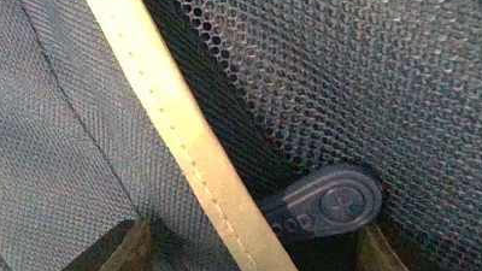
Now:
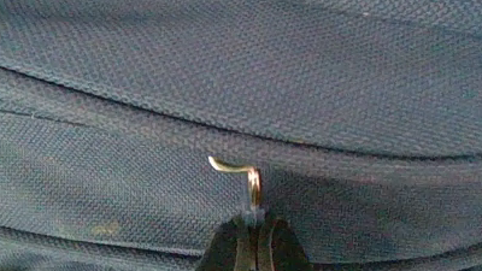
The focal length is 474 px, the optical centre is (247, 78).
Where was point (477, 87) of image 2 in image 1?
out of view
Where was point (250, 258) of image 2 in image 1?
on the gripper
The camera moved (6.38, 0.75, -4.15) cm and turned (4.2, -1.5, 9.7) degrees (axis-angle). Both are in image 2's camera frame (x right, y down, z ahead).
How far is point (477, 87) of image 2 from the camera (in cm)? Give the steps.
Same point in image 1: out of view, so can't triangulate
Estimated depth ≈ 8.8 cm
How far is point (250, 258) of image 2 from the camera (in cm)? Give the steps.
Same point in image 1: it moves with the camera, so can't triangulate
Estimated depth ≈ 8.0 cm
